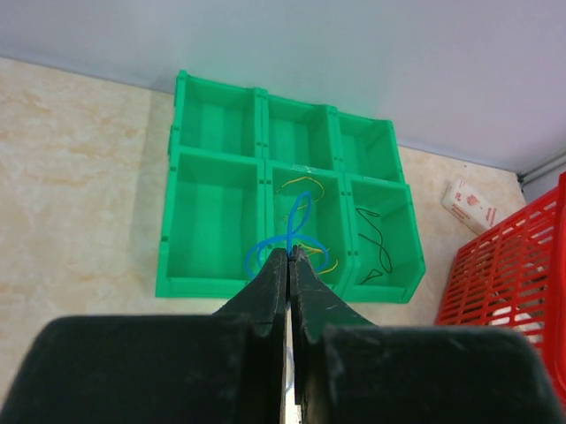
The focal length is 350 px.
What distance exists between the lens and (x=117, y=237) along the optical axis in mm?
439

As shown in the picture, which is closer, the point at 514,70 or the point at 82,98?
the point at 82,98

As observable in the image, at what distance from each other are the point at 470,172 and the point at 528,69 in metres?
0.244

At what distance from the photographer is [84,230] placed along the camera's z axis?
428 mm

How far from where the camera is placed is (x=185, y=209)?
1.573 ft

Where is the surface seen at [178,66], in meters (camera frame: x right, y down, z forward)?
(-0.169, -0.226, 0.531)

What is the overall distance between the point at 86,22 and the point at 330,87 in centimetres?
36.9

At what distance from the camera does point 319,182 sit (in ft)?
1.676

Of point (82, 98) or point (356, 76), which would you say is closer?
point (82, 98)

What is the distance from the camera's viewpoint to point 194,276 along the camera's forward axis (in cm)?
45.0

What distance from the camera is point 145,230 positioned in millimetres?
455

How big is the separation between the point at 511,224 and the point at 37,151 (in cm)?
67.9

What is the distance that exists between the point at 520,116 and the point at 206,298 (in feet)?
2.236

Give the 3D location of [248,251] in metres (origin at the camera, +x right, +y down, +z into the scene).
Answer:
(-0.051, 0.051, 0.454)

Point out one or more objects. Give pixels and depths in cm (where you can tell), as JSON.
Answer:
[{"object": "blue strand", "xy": [298, 216]}, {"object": "dark strand", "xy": [376, 243]}, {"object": "green tray", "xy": [212, 284], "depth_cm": 41.3}]

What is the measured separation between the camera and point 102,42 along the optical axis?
48.9cm

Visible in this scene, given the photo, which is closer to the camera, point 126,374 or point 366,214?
point 126,374

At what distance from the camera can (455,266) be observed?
1.965 feet
